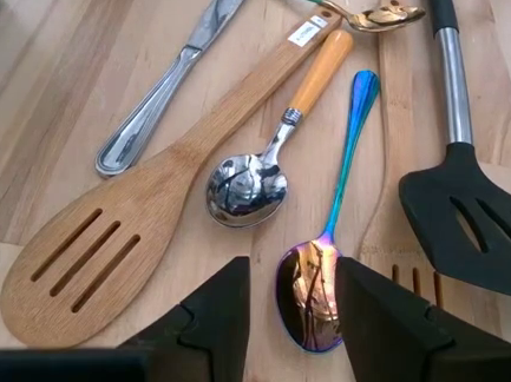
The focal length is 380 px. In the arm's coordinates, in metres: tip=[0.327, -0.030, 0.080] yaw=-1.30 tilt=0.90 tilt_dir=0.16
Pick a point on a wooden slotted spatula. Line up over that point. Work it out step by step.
Wooden slotted spatula: pixel (83, 268)
Where the gripper would land: (258, 341)
Error right in the picture ~ -0.083 m
Error up in the picture ~ 0.027 m
Picture right, in the arm's axes = (cos(yaw), sin(yaw)) = (cos(-1.30), sin(-1.30)) = (0.267, -0.964)
Picture up, in the arm's axes = (-sin(yaw), cos(yaw)) = (0.964, 0.267)
Move = error right * picture right + error up * picture up = -0.083 * (0.267, -0.964) + 0.027 * (0.964, 0.267) = (0.004, 0.087) m
Goal = tip + move = (0.327, -0.030) + (0.004, 0.087) = (0.331, 0.057) m
Distance to move = sqrt(0.004**2 + 0.087**2) = 0.087 m
Lined up to begin with (within 0.02 m)? 0.087 >= 0.02, so no
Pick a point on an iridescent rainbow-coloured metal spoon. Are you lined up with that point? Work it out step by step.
Iridescent rainbow-coloured metal spoon: pixel (306, 295)
Where the gripper would land: (258, 341)
Error right in the picture ~ 0.019 m
Error up in the picture ~ 0.016 m
Picture right, in the arm's axes = (cos(yaw), sin(yaw)) = (cos(-1.30), sin(-1.30)) = (0.267, -0.964)
Picture up, in the arm's axes = (-sin(yaw), cos(yaw)) = (0.964, 0.267)
Move = error right * picture right + error up * picture up = 0.019 * (0.267, -0.964) + 0.016 * (0.964, 0.267) = (0.020, -0.014) m
Goal = tip + move = (0.327, -0.030) + (0.020, -0.014) = (0.347, -0.044) m
Distance to move = sqrt(0.020**2 + (-0.014)**2) = 0.024 m
Lined up (within 0.02 m)? 0.024 >= 0.02, so no
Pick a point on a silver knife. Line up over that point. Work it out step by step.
Silver knife: pixel (119, 153)
Where the gripper would land: (258, 341)
Error right in the picture ~ -0.079 m
Error up in the picture ~ 0.096 m
Picture right, in the arm's axes = (cos(yaw), sin(yaw)) = (cos(-1.30), sin(-1.30)) = (0.267, -0.964)
Picture up, in the arm's axes = (-sin(yaw), cos(yaw)) = (0.964, 0.267)
Move = error right * picture right + error up * picture up = -0.079 * (0.267, -0.964) + 0.096 * (0.964, 0.267) = (0.071, 0.102) m
Goal = tip + move = (0.327, -0.030) + (0.071, 0.102) = (0.398, 0.072) m
Distance to move = sqrt(0.071**2 + 0.102**2) = 0.124 m
Lined up to begin with (within 0.02 m)? 0.124 >= 0.02, so no
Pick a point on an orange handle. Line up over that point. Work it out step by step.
Orange handle: pixel (340, 41)
Where the gripper would land: (258, 341)
Error right in the picture ~ 0.056 m
Error up in the picture ~ 0.206 m
Picture right, in the arm's axes = (cos(yaw), sin(yaw)) = (cos(-1.30), sin(-1.30)) = (0.267, -0.964)
Picture up, in the arm's axes = (-sin(yaw), cos(yaw)) = (0.964, 0.267)
Move = error right * picture right + error up * picture up = 0.056 * (0.267, -0.964) + 0.206 * (0.964, 0.267) = (0.214, 0.001) m
Goal = tip + move = (0.327, -0.030) + (0.214, 0.001) = (0.541, -0.029) m
Distance to move = sqrt(0.214**2 + 0.001**2) = 0.214 m
Lined up to begin with (within 0.02 m)? 0.214 >= 0.02, so no
